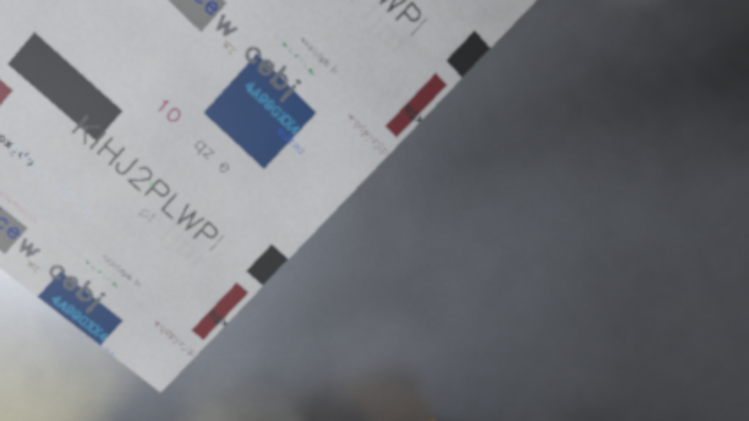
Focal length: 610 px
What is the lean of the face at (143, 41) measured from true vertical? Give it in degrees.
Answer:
90 degrees.
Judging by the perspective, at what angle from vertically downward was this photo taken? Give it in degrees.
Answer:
12 degrees.
